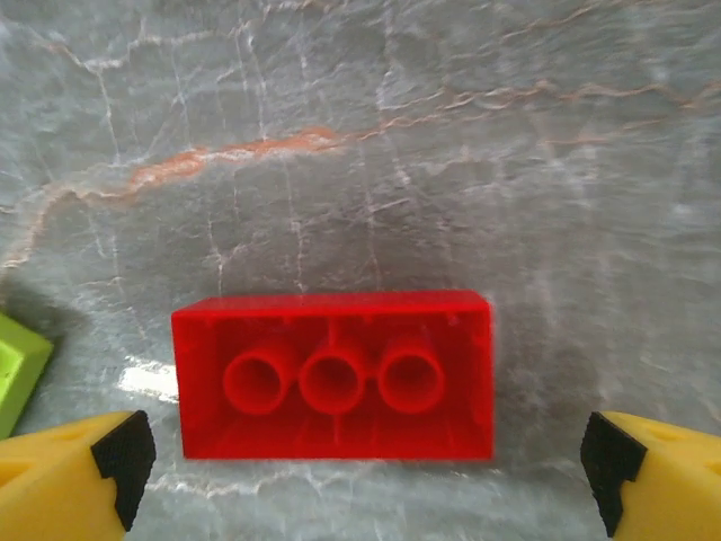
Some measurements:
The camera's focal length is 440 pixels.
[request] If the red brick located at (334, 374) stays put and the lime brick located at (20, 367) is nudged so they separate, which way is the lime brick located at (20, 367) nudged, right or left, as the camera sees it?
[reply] left
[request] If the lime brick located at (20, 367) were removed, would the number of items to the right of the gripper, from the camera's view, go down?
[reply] no
